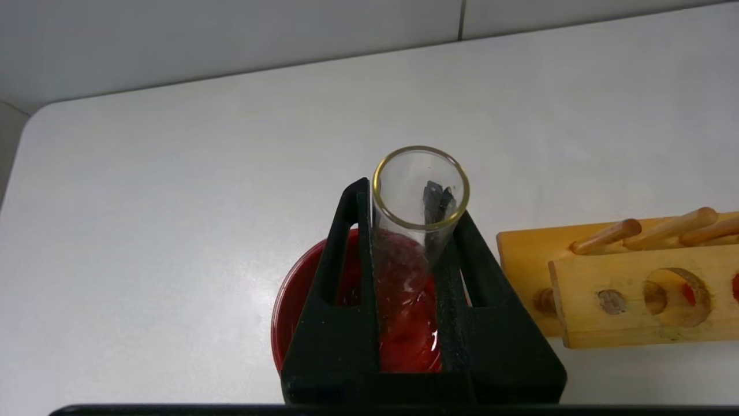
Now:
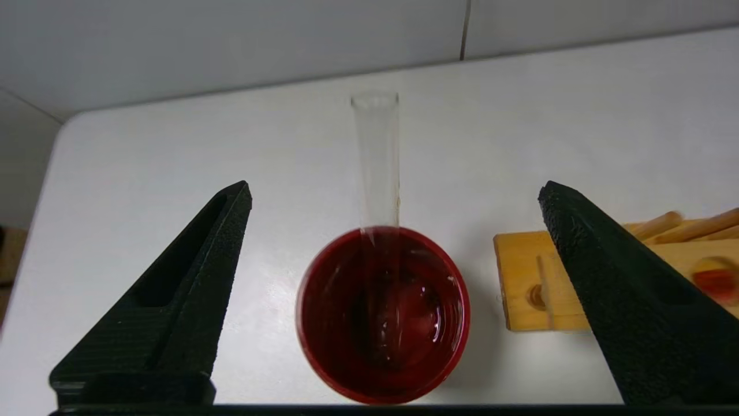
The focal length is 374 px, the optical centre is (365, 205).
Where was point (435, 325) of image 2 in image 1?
[433, 333]
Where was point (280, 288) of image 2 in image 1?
[264, 292]
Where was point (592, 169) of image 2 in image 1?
[604, 158]
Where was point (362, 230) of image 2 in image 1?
moved
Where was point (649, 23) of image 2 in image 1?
out of view
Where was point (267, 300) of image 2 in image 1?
[249, 306]
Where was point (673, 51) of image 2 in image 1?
[695, 26]
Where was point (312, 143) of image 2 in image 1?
[297, 134]
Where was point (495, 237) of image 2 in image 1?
[498, 235]
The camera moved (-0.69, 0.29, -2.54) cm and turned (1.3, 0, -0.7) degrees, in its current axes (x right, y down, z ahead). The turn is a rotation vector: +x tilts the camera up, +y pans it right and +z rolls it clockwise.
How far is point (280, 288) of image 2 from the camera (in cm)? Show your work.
In image 1: (264, 292)
Lens distortion: small
With the camera's turn undone = (264, 292) rotated by (-1.3, 0, 0.7) degrees = (262, 300)
Disparity in x = 262 − 280 = -18 px
Pixels from centre = 262 − 365 = -103 px
Depth = (focal length × move right − pixels from centre × move ahead) / disparity = (374 × (-0.69) − (-103) × (-2.54)) / (-18) = (-258.06 − 261.62) / (-18) = -519.68 / (-18) = 28.9 cm
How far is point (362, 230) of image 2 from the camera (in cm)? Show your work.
In image 1: it moved, so can't triangulate
Estimated depth ≈ 19.0 cm
